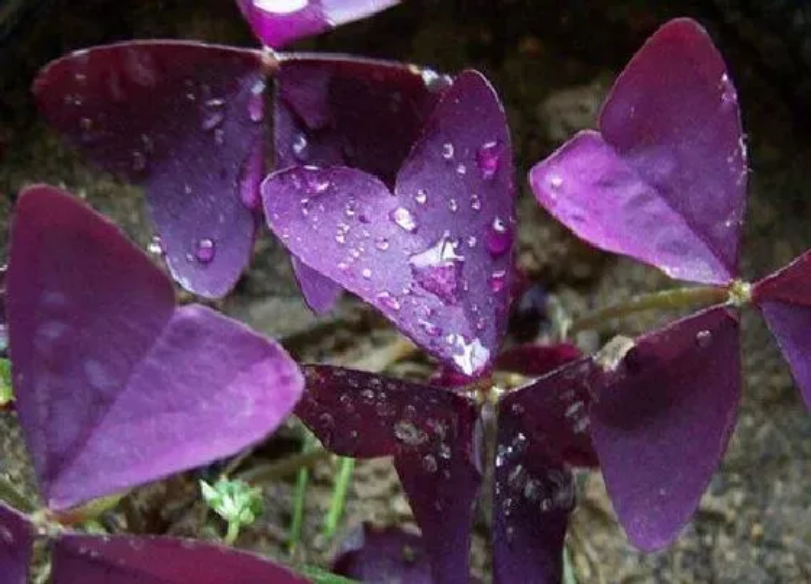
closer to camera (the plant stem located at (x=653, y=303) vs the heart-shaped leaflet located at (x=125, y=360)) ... the heart-shaped leaflet
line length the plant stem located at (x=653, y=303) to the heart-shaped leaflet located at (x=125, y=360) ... 7.9 centimeters
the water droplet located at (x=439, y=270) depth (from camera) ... 21.7 centimeters
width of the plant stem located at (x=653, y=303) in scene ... 0.2 centimeters
